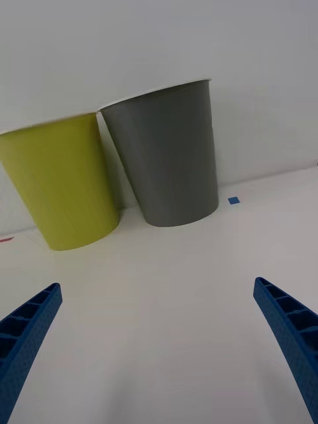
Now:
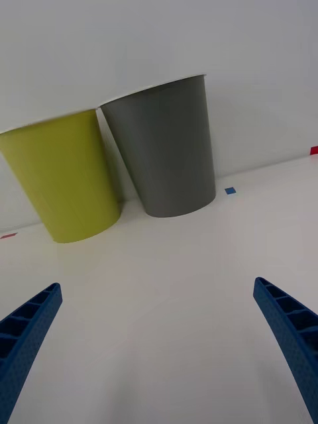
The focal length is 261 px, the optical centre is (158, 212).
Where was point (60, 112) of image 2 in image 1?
[60, 115]
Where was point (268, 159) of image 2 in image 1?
[273, 168]
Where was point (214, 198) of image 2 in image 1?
[217, 208]
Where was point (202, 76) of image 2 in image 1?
[206, 81]
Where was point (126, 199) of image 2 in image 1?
[125, 207]
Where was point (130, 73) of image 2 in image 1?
[132, 78]
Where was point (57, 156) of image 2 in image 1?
[55, 160]
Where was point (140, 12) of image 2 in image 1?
[145, 16]
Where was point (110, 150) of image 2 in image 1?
[110, 156]
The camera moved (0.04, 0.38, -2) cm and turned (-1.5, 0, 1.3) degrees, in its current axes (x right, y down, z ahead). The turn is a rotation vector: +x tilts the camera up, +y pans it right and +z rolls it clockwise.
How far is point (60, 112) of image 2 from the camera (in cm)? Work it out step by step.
In image 1: (60, 115)
Lens distortion: small
Without the rotation = (60, 115) rotated by (1.5, 0, -1.3) degrees = (57, 109)
Shift in x = 57 − 60 = -3 px, too small to triangulate
Depth ≈ 58.3 cm
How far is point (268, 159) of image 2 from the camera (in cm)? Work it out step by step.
In image 1: (273, 168)
Lens distortion: small
Without the rotation = (273, 168) rotated by (1.5, 0, -1.3) degrees = (272, 158)
Shift in x = 272 − 268 = 4 px, too small to triangulate
Depth ≈ 63.2 cm
